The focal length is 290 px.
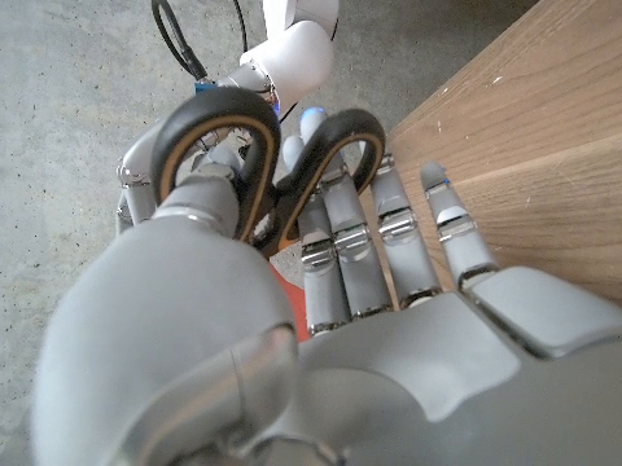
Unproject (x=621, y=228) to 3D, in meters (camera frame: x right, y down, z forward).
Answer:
(0.174, -0.002, 0.149)

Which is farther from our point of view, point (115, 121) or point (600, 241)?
point (115, 121)

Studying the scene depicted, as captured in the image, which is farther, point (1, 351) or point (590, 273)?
point (1, 351)

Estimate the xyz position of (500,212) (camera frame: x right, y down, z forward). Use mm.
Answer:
(161, -15, 233)

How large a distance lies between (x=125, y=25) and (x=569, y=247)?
1.029 m

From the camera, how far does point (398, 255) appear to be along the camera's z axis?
0.098 m

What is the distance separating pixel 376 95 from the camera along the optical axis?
91.3 cm

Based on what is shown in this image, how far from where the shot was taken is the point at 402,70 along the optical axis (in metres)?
0.933

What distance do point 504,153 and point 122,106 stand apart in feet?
2.913

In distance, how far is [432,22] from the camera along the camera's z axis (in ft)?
3.140

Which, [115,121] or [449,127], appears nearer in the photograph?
[449,127]

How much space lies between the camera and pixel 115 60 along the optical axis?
2.608 feet

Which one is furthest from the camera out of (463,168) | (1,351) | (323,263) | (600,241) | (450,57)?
(450,57)

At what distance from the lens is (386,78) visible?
3.023ft

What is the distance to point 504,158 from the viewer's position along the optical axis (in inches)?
9.07

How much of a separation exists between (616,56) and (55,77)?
41.05 inches

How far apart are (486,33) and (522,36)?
102.9 cm

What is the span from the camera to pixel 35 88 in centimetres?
76.5

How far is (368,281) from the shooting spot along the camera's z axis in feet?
0.312

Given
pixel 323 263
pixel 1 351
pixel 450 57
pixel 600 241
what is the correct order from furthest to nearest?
pixel 450 57
pixel 1 351
pixel 600 241
pixel 323 263

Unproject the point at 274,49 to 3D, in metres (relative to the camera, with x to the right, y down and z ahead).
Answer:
(-0.042, -0.198, 0.350)

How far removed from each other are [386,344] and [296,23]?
0.389 m

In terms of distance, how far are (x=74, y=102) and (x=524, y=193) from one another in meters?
0.977
